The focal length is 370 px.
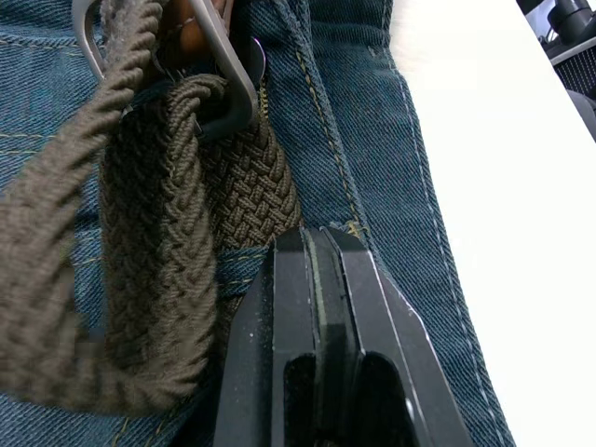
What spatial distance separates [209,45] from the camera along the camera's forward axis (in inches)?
3.08

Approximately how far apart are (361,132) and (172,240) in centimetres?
7.3

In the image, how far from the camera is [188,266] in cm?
7.2

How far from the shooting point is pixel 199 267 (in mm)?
72

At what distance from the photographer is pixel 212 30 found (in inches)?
2.97

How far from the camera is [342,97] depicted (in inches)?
4.83

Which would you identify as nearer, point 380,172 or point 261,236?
point 261,236

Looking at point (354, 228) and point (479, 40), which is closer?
point (354, 228)

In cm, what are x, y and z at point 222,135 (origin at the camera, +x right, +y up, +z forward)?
(-1.8, 2.2, 9.2)

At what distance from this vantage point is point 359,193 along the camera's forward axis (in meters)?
0.11

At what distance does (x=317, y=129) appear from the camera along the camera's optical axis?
0.11 m

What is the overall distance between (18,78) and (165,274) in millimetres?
90

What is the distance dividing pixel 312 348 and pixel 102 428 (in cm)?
5.2

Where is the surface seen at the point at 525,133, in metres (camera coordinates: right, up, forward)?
(0.099, 0.038, 0.155)

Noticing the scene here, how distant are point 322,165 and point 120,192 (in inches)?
2.13

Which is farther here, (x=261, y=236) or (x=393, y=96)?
(x=393, y=96)

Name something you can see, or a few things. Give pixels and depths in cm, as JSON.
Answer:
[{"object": "braided belt", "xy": [158, 280], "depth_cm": 7.0}, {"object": "silver buckle", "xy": [237, 78], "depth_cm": 8.3}]

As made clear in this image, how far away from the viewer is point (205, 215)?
0.08m
